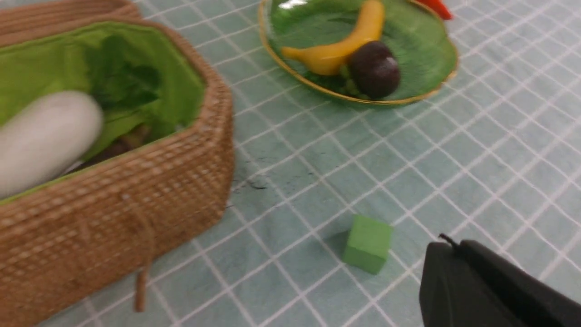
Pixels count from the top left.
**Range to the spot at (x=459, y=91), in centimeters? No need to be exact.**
57 centimeters

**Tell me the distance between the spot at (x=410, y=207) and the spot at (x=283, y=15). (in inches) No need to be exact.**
12 inches

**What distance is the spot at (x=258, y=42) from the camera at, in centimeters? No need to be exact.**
57 centimeters

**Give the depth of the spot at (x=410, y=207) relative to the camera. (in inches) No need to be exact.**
17 inches

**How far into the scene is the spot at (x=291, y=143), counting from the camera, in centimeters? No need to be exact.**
46 centimeters

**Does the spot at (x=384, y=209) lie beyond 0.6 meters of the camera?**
No

